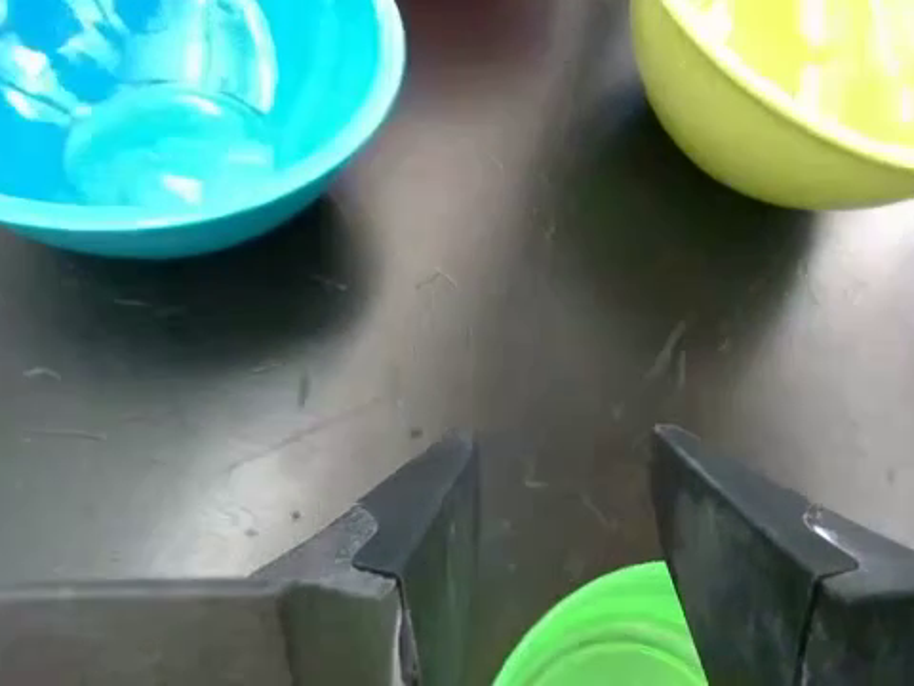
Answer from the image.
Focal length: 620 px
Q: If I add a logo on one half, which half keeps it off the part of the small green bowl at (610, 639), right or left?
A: left
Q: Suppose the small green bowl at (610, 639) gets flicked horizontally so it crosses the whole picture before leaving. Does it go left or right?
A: left
